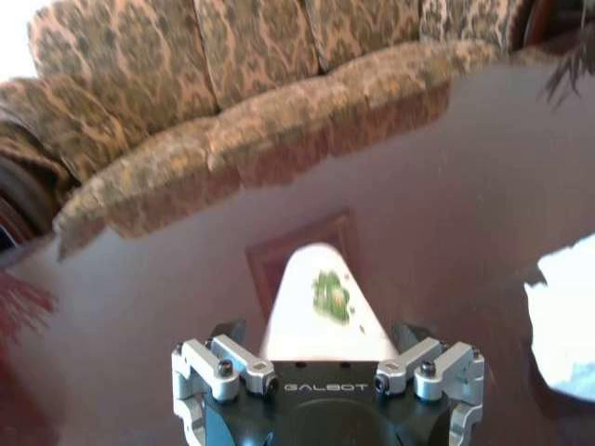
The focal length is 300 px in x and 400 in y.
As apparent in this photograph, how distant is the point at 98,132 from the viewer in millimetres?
1132

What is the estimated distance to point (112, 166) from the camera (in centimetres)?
106.7

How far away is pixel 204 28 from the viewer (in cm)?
139.5

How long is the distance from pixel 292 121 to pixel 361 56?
0.686 m

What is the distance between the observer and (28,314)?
1.234ft

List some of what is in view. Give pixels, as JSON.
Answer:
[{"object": "white paper cup", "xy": [316, 288]}]

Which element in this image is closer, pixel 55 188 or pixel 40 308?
pixel 40 308

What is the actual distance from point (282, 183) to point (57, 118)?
0.999 m

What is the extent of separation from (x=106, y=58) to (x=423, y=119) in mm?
1408

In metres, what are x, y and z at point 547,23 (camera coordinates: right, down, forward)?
(0.859, -0.535, 1.042)

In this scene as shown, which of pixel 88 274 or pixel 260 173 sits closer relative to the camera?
pixel 88 274

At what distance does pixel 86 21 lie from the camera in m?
1.310

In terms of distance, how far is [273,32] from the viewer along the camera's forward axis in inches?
55.95

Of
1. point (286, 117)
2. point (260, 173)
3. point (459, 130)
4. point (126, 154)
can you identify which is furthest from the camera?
point (126, 154)

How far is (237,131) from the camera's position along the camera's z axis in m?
1.002

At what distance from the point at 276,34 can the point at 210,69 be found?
335 mm

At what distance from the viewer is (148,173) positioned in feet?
3.198

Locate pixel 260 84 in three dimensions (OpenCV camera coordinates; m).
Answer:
(-0.188, -0.519, 1.443)
